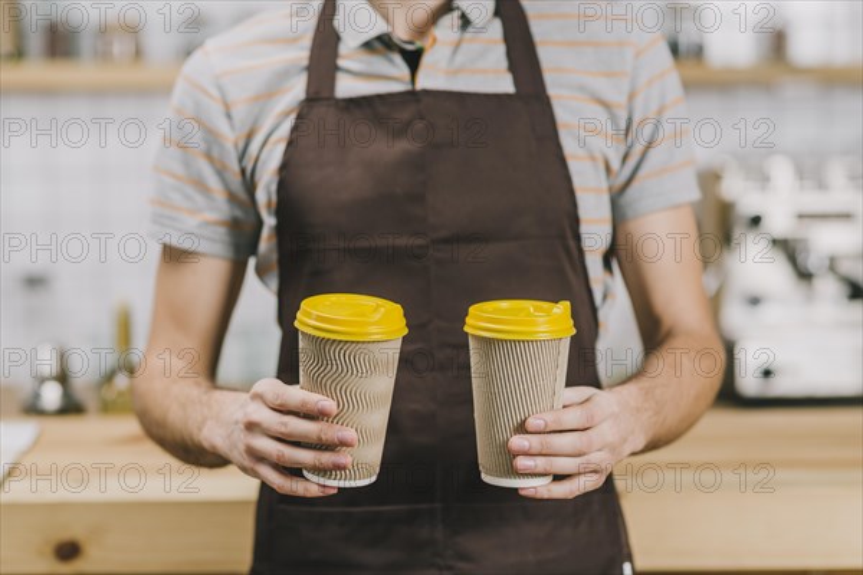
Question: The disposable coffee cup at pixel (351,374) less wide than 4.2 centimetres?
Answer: no

